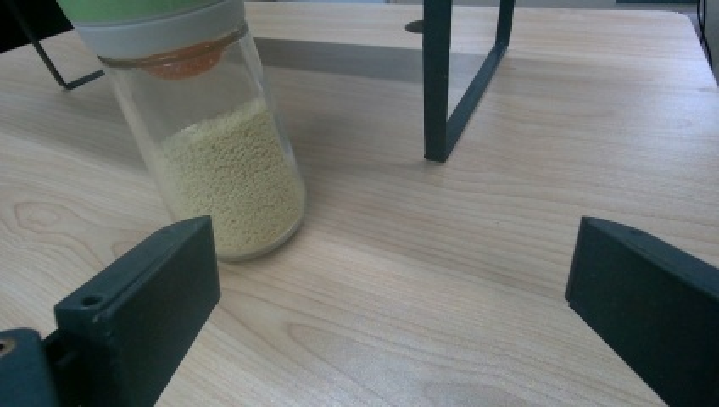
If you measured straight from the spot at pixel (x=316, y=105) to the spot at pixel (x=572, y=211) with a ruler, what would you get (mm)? 155 mm
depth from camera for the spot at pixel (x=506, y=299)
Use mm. 115 mm
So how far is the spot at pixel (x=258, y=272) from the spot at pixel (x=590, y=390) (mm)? 105 mm
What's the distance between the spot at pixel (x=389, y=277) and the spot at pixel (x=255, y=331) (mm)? 46 mm
